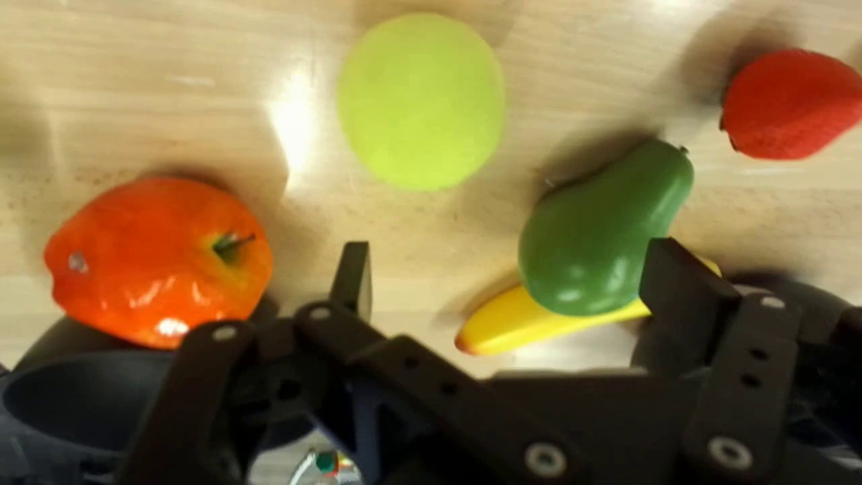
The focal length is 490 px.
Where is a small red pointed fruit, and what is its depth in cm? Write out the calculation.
Location: (788, 107)
Edge pixels: (790, 48), (790, 159)
Apparent size = 159 - 48 = 111 px
True size ≈ 4.2 cm
Distance = focal length · true size / apparent size = 490 · 4.2 / 111 = 18.5 cm
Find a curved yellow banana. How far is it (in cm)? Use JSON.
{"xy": [539, 328], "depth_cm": 29.1}
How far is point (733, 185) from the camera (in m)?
0.259
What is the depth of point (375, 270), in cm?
28.2
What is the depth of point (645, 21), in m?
0.188
